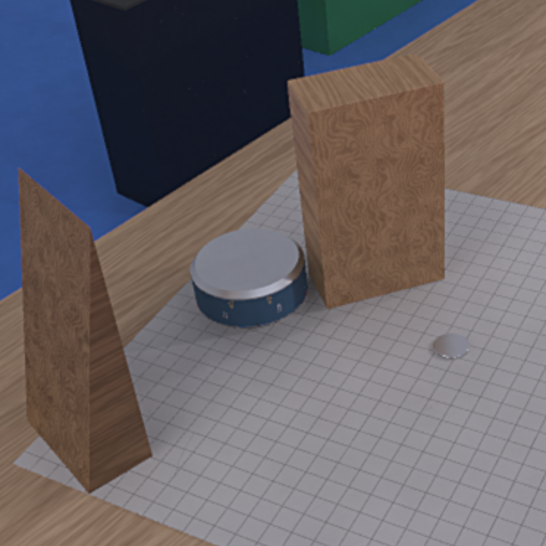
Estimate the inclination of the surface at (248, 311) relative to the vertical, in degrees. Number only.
0
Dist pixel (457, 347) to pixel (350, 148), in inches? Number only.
6
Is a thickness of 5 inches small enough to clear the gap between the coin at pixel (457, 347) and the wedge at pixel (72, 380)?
Yep.
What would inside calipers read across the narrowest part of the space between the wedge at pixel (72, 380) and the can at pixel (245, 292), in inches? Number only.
4
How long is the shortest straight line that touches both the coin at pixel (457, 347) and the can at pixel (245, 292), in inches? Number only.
4
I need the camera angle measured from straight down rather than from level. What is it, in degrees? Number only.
53
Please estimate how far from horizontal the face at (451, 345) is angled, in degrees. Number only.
0
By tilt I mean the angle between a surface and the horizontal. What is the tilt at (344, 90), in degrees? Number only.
0
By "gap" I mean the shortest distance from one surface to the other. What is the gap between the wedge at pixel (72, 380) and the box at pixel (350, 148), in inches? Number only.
7
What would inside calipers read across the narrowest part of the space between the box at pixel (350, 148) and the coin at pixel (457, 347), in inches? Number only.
2
